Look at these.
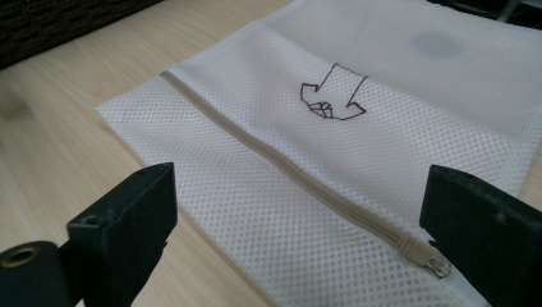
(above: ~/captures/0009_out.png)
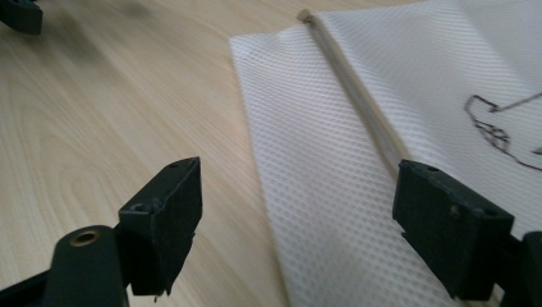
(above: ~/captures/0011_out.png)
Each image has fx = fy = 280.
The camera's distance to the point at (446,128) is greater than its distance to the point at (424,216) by 8.1 centimeters.
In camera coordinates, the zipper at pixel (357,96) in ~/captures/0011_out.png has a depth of 16.4 centimeters.
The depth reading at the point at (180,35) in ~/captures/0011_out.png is 24.6 centimeters.
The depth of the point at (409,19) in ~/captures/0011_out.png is 23.0 centimeters.
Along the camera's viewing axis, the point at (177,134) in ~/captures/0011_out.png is 18.1 centimeters out.
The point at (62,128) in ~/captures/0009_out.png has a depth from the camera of 24.0 centimeters.
